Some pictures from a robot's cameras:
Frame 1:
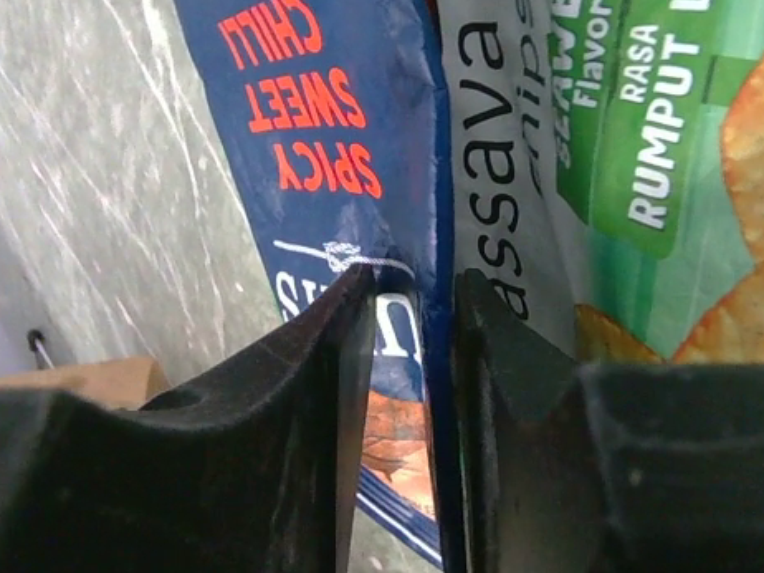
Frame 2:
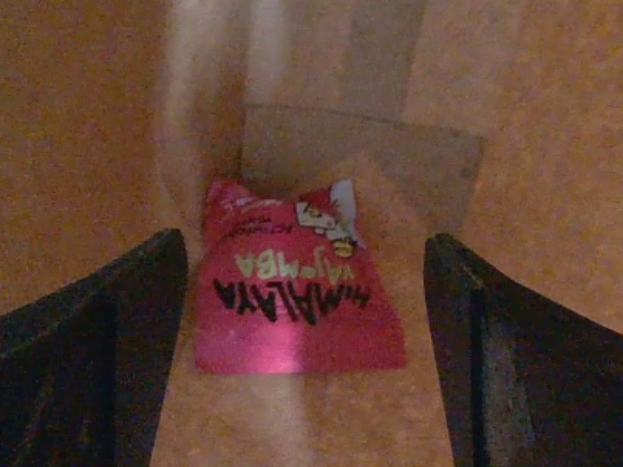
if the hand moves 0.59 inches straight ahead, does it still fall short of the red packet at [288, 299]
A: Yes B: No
A: Yes
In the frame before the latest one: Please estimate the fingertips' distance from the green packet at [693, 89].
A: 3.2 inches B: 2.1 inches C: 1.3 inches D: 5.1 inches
A: 3.2 inches
